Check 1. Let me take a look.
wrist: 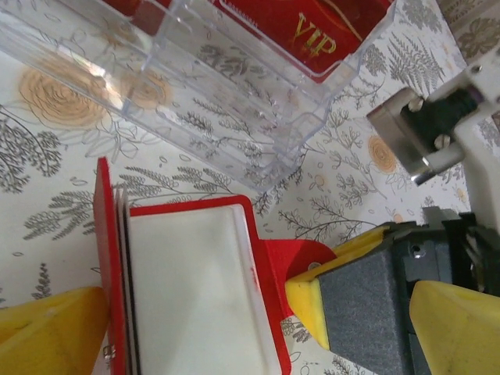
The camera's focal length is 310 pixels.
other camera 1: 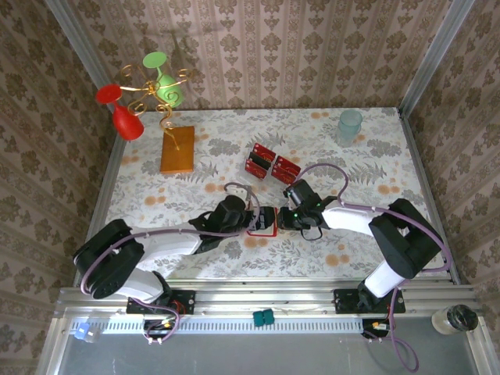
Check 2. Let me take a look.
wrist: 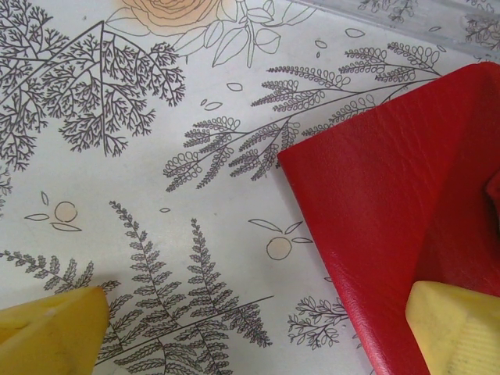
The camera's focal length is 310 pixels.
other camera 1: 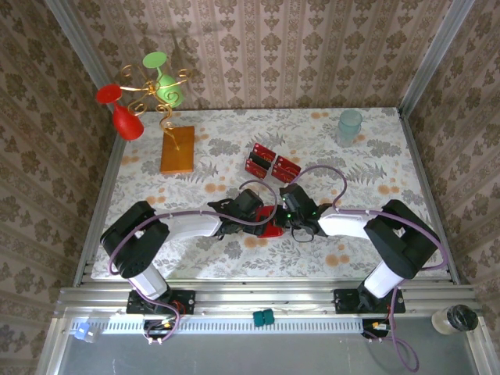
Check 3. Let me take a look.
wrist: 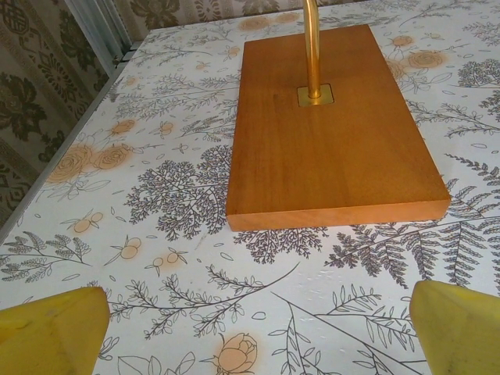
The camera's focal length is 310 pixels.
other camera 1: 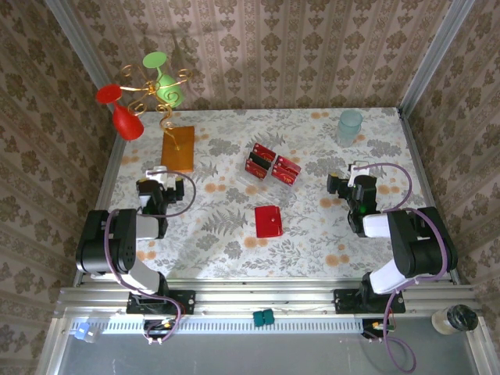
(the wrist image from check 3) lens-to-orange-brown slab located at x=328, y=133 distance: 20.2 cm
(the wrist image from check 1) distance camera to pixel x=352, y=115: 28.7 cm
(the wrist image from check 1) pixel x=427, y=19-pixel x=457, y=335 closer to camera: pixel x=457, y=335
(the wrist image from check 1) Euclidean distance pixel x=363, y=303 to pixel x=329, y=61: 13.7 cm
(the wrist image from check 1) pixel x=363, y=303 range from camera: 13.1 cm
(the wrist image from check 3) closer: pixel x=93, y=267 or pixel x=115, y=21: pixel x=93, y=267
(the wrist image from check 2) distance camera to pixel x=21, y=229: 10.2 cm
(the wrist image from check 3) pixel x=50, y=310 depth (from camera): 7.5 cm
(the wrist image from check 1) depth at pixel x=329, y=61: 18.4 cm
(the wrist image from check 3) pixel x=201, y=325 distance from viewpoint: 15.4 cm
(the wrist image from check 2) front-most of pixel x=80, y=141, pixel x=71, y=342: pixel x=71, y=342
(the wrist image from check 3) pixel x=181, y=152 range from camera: 24.2 cm
